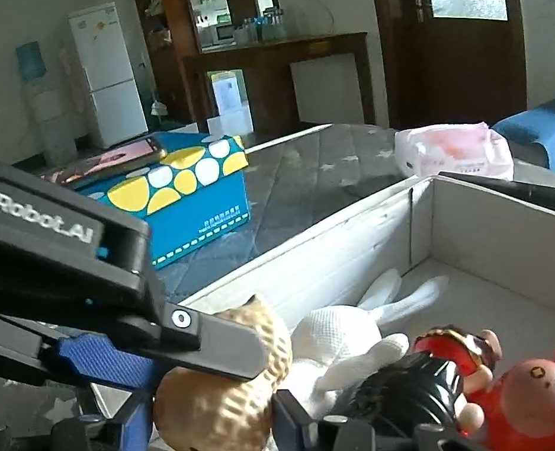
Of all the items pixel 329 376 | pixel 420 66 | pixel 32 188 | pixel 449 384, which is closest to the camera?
pixel 32 188

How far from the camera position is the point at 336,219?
27.9cm

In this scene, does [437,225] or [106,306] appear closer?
[106,306]

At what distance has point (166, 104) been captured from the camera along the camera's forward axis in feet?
13.800

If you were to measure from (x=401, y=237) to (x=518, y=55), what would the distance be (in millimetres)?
1959

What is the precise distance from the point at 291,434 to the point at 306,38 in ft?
8.104

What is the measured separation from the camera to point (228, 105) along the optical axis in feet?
12.332

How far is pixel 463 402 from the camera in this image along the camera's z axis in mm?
162

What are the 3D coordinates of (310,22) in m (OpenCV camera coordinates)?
(0.248, -1.335, 2.678)

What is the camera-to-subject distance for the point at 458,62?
2.183 m

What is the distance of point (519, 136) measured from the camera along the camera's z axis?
1.127 metres

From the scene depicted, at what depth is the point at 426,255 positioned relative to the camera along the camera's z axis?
1.127ft

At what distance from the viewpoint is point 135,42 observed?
13.870 feet

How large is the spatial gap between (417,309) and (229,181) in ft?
0.720

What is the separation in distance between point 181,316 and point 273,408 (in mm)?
38

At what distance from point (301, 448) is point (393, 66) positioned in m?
2.591

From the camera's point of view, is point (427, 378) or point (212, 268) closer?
point (427, 378)

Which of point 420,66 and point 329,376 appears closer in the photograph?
point 329,376

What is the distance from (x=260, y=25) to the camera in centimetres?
266.8

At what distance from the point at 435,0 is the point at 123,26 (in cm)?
322.8

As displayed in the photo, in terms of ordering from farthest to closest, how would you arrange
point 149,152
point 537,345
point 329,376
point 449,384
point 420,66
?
1. point 420,66
2. point 149,152
3. point 537,345
4. point 329,376
5. point 449,384

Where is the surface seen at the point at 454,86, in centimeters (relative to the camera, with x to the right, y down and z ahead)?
(100.4, -80.0, 225.2)

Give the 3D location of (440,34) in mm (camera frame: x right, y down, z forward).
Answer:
(943, -1100, 2215)
